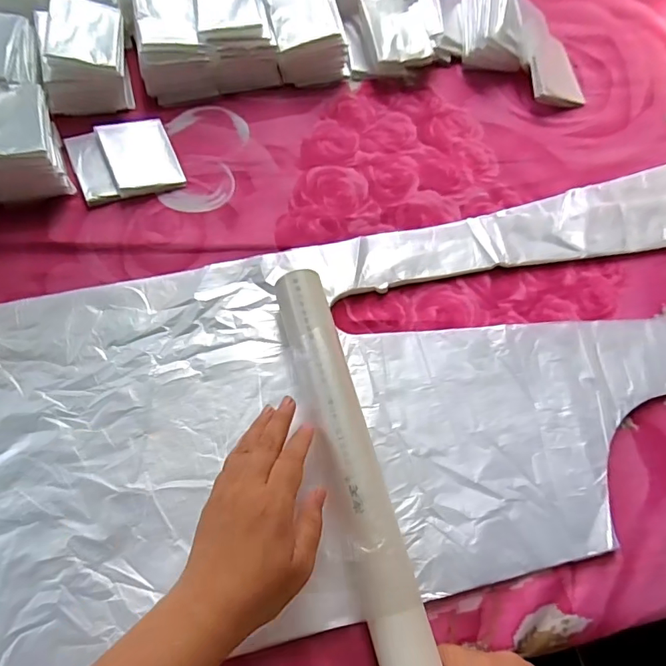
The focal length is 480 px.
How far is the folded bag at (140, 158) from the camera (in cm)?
45.6
